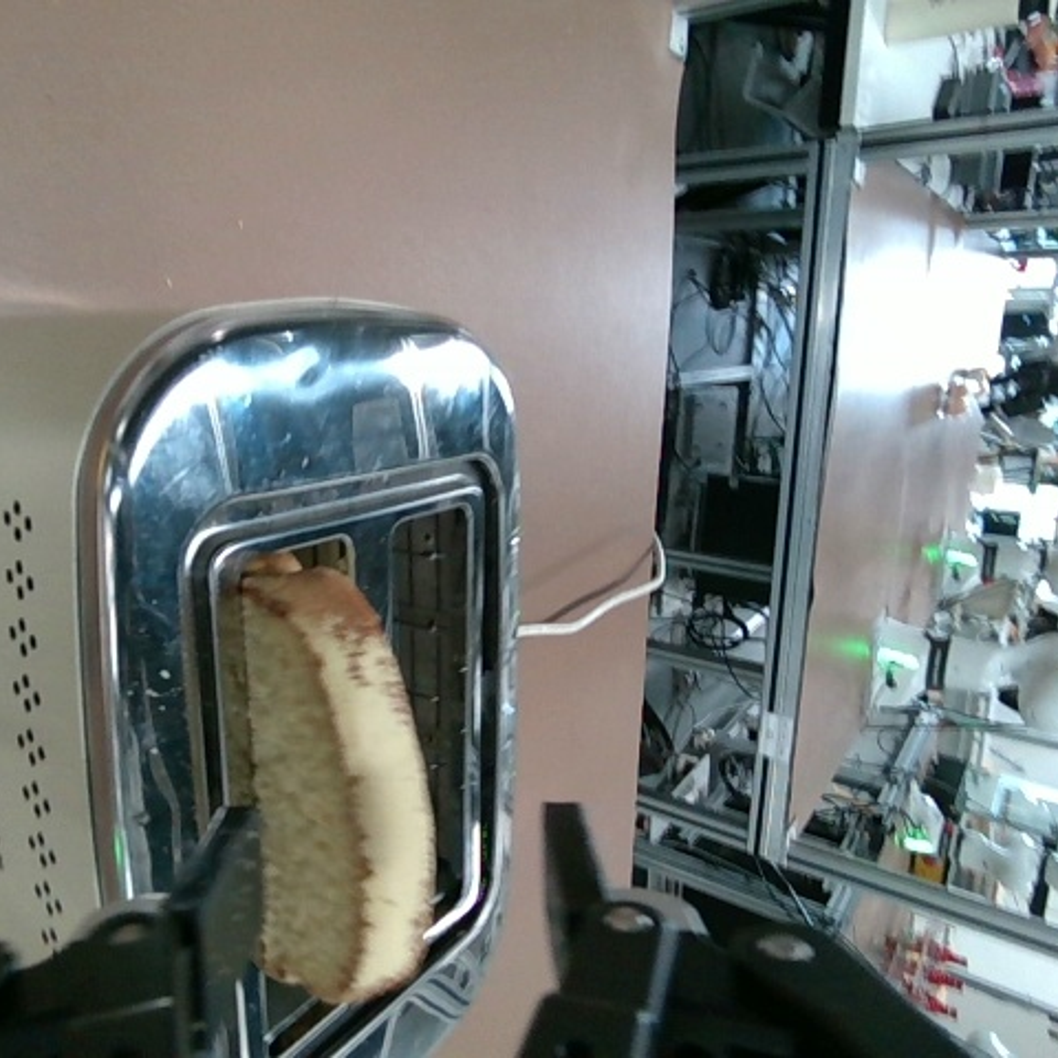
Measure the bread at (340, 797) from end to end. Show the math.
Real size ≈ 9.4 cm
Opposite edges: (323, 567), (355, 1000)
Size in the image = √((355 − 323)² + (1000 − 567)²) = 434 px
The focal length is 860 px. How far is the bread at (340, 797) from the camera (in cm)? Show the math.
Distance = focal length × real size ÷ size in the image = 860 × 9.4 ÷ 434 = 18.6 cm
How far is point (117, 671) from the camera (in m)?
0.175
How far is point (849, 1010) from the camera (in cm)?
9.4
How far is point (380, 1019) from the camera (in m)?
0.257
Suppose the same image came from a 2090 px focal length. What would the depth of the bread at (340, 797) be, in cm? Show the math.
Distance = focal length × real size ÷ size in the image = 2090 × 9.4 ÷ 434 = 45.3 cm
